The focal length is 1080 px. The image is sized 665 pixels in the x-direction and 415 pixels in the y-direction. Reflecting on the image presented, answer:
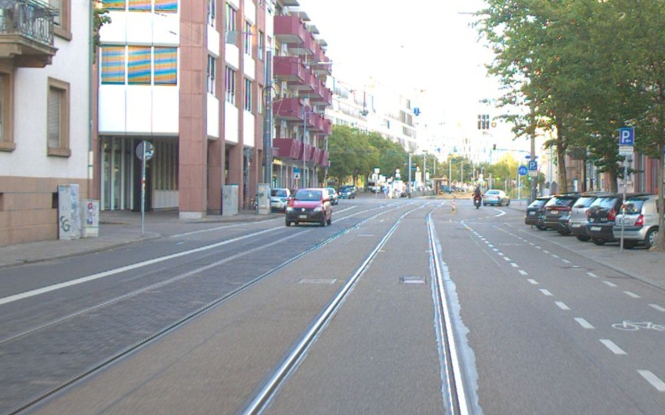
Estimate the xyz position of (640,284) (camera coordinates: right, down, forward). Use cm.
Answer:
(536, 129, 1839)

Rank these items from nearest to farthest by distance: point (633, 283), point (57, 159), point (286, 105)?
point (633, 283) → point (57, 159) → point (286, 105)

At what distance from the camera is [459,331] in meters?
11.3

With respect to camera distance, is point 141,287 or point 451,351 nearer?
point 451,351

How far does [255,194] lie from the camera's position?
6972cm

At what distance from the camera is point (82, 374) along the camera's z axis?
9.32 meters

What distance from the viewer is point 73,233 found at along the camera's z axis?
103 ft

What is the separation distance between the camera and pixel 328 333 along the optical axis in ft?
37.8

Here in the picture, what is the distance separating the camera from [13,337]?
11.7m

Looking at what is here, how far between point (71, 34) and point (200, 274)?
1481 centimetres

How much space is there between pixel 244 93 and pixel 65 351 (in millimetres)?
54320

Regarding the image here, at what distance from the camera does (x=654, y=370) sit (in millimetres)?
9262

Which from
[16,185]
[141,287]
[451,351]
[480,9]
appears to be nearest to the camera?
[451,351]

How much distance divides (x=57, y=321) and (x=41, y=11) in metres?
16.2

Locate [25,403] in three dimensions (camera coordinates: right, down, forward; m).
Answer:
(-2.21, 1.35, 8.13)

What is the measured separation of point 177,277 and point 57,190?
12.9m

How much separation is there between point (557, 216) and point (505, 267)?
57.6 feet

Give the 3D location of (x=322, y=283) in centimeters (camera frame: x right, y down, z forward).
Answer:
(-15, 117, 1752)

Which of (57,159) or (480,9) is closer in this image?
(57,159)

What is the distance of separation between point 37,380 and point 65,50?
78.5 feet

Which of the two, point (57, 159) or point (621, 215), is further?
point (57, 159)

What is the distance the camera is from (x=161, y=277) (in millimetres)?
19403

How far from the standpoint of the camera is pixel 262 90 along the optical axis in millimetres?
72661
